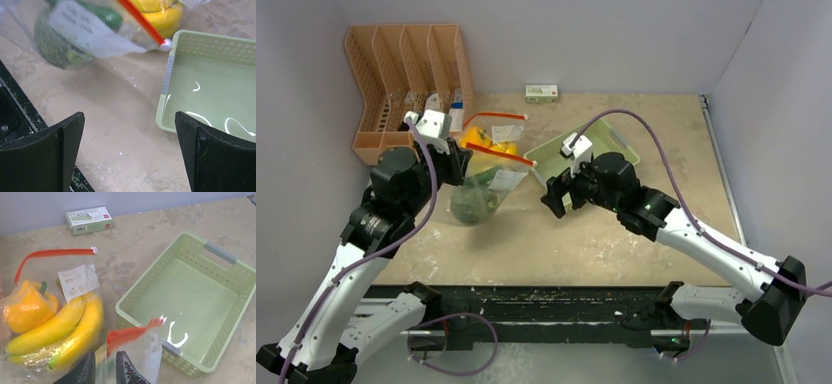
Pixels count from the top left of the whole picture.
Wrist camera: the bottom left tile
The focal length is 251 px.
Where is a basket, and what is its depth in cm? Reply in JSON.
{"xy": [193, 296], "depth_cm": 60.4}
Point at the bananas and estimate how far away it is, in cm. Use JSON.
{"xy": [62, 334], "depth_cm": 41.1}
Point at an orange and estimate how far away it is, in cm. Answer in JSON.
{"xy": [26, 305], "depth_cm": 37.7}
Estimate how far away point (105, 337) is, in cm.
52.6
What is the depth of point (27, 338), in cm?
39.8
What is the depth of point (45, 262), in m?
0.401
